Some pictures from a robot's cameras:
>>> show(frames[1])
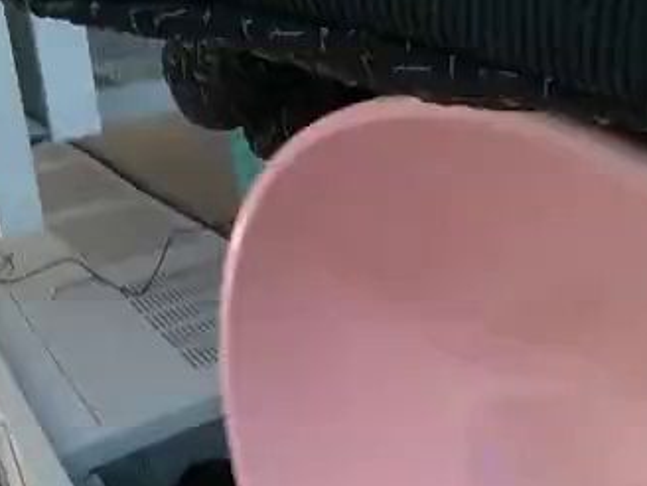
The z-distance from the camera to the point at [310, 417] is 14 cm.
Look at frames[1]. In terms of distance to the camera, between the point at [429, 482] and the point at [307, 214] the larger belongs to the point at [429, 482].
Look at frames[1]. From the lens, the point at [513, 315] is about 13 cm away.
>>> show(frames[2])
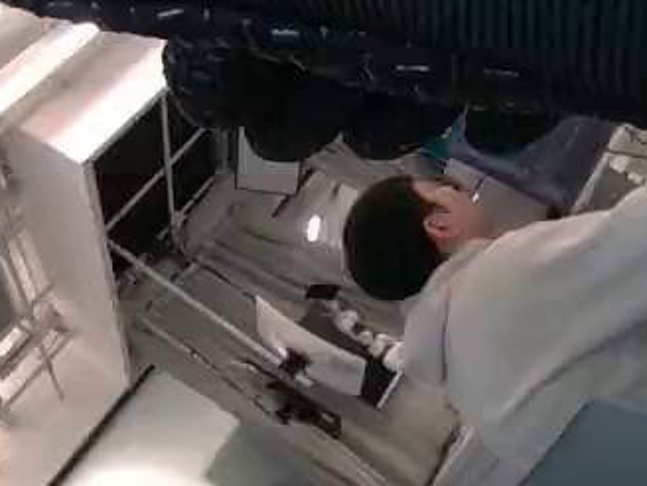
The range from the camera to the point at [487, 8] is 7 cm.
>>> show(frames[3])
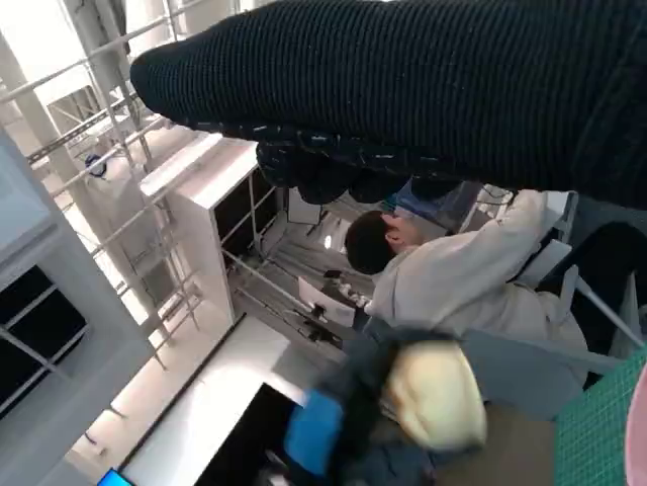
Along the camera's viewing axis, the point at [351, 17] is 8 cm out.
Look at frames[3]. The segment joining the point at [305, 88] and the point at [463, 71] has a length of 3 cm.
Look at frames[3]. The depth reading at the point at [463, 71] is 7 cm.
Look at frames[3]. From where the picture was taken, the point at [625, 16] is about 6 cm away.
